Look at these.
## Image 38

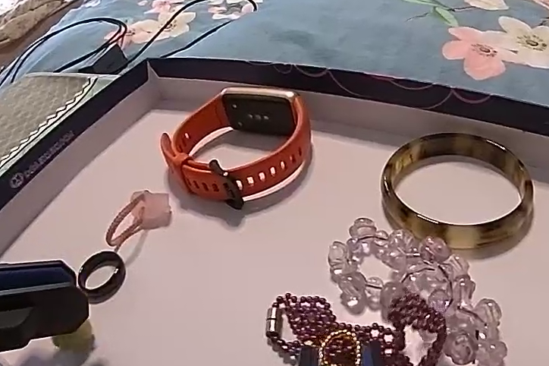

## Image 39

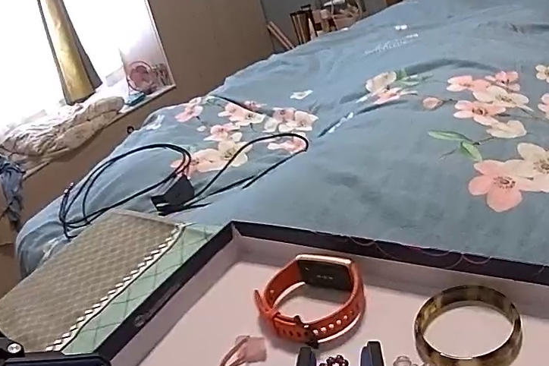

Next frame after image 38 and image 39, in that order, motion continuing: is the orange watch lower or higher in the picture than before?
lower
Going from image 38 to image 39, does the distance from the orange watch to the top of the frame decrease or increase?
increase
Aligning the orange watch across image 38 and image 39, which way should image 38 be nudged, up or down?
down
